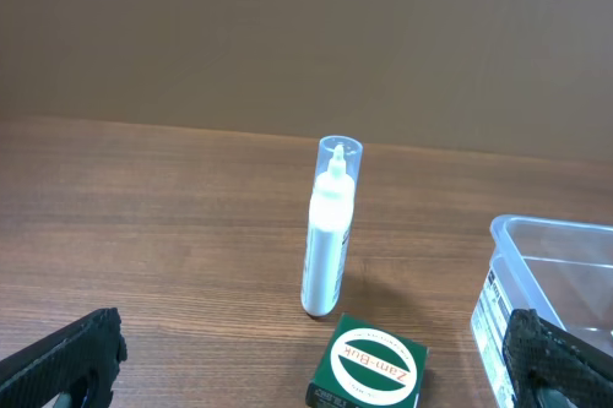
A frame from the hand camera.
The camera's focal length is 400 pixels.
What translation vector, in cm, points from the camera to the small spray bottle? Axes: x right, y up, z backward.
(1.7, 2.6, -27.1)
